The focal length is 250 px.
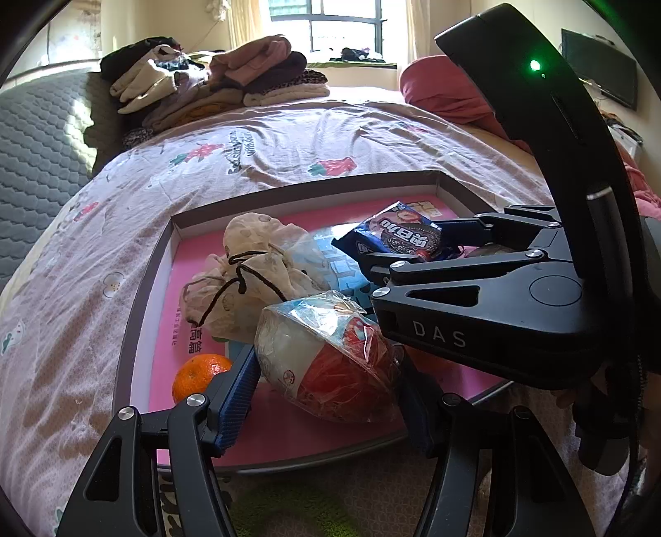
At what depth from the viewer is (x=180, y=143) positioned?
1.594ft

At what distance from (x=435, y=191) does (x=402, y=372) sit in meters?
0.242

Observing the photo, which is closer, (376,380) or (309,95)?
(376,380)

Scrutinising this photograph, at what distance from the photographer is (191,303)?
148 millimetres

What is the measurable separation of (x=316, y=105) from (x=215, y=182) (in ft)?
1.597

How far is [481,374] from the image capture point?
4.87 inches

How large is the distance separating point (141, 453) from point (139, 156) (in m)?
0.738

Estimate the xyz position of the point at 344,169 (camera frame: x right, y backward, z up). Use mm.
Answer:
(24, -325, 156)

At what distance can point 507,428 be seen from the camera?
5.7cm

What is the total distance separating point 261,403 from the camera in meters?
0.124

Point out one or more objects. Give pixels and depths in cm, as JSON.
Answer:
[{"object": "wrapped toy egg", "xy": [326, 364], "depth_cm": 8.4}]

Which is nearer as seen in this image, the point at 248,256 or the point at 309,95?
the point at 248,256

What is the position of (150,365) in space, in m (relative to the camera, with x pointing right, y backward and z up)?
(-0.118, -0.135, -0.055)

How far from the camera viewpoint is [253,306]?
5.27 inches

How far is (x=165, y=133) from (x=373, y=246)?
3.723 ft

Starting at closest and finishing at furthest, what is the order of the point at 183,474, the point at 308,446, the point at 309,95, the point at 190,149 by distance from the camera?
the point at 183,474
the point at 308,446
the point at 190,149
the point at 309,95

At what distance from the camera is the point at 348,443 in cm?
10.7

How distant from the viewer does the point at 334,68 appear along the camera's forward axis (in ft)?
6.363
